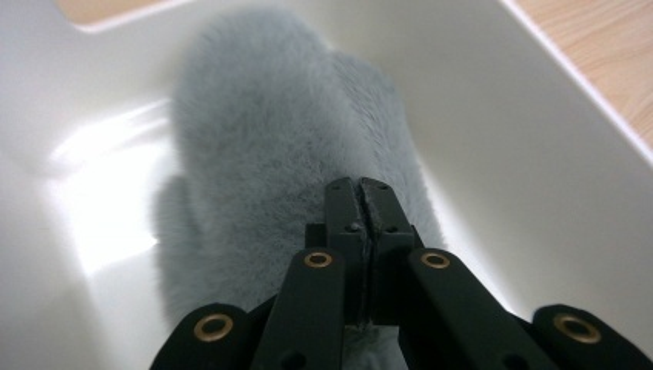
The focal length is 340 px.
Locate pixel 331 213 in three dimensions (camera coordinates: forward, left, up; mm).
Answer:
(90, -1, -8)

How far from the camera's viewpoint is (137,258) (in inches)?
6.49

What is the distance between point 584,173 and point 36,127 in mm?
244

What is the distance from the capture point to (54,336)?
0.143m

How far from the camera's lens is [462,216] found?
0.620ft

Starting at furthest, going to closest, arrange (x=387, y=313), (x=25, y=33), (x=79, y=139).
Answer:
(x=79, y=139)
(x=25, y=33)
(x=387, y=313)

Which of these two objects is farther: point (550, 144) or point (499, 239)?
point (499, 239)

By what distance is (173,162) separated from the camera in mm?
182

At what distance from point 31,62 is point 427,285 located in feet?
0.572

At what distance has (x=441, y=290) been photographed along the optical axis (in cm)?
6.3

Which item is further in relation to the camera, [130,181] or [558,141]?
[130,181]

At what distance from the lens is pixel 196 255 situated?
0.163 metres

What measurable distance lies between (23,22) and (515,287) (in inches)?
9.83

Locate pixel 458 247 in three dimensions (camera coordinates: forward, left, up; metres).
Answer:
(0.185, -0.073, -0.034)

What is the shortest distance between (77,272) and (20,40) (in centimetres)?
10.2

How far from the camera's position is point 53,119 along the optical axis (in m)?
0.164

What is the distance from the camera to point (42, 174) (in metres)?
0.168
